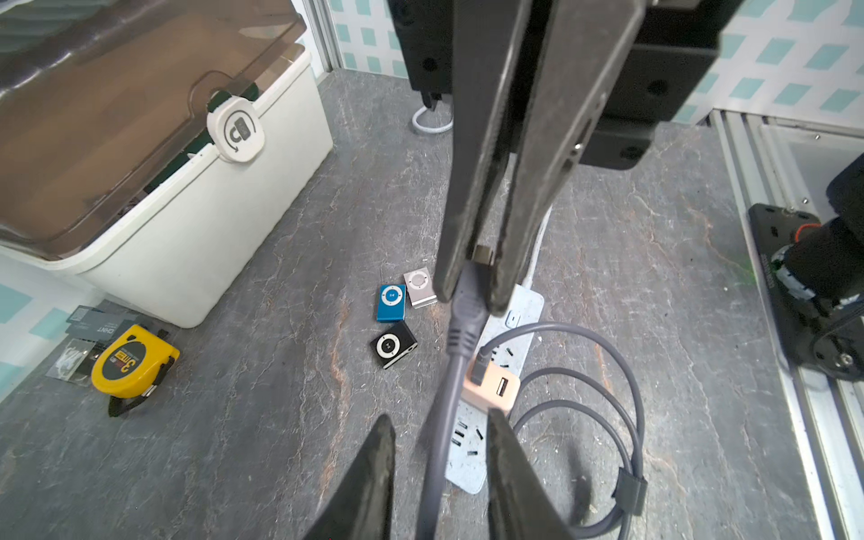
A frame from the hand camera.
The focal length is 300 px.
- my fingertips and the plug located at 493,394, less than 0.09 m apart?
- no
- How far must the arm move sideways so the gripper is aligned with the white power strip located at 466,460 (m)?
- 0.023 m right, approximately.
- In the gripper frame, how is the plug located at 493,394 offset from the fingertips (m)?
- The gripper should go 0.041 m right, 0.088 m down and 0.089 m forward.
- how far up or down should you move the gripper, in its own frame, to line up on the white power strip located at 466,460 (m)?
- Shift 0.145 m down.
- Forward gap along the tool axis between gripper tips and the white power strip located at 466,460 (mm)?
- That'd be 81 mm.
